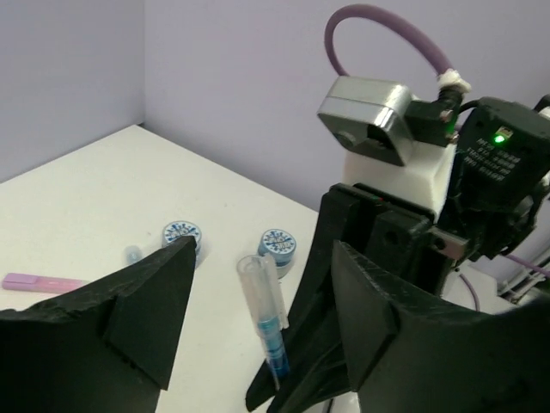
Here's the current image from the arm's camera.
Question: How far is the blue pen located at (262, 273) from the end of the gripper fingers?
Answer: roughly 1.4 cm

